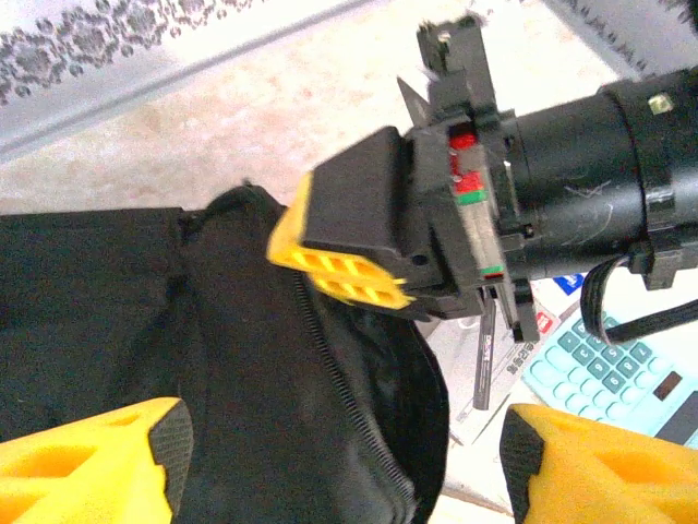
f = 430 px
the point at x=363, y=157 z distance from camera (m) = 0.16
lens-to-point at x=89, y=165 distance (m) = 0.48
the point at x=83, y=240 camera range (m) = 0.33
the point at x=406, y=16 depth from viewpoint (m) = 0.58
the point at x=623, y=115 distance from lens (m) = 0.12
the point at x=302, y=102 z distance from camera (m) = 0.52
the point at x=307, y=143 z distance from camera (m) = 0.50
